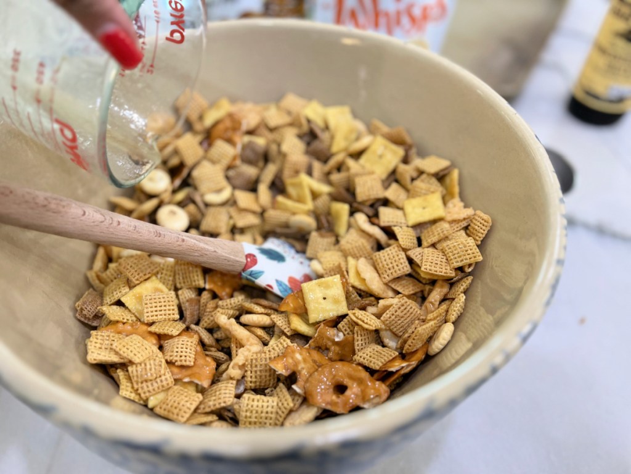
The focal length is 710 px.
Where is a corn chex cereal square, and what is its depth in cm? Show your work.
Location: (178, 404)
Edges: (156, 413), (201, 395)
Size in pixels = sqrt((201 - 156)**2 + (413 - 395)**2) = 48 px
Physical size ~ 2.2 cm
Depth = focal length * physical size / size in pixels = 710 * 2.2 / 48 = 32.5 cm
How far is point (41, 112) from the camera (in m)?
0.301
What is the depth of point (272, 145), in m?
0.459
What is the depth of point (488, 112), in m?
0.367
